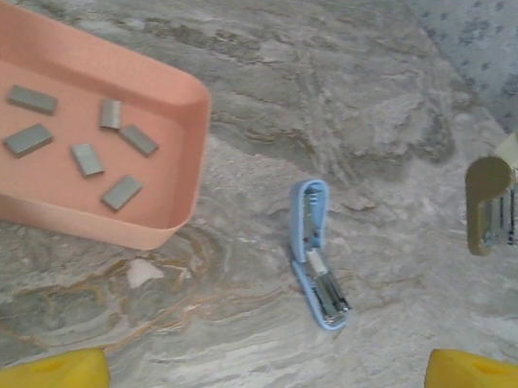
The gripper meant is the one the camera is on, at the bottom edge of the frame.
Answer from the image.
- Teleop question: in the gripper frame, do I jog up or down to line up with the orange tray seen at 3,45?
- up
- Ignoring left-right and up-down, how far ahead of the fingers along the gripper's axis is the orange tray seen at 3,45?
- about 209 millimetres
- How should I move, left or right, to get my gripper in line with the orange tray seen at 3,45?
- left
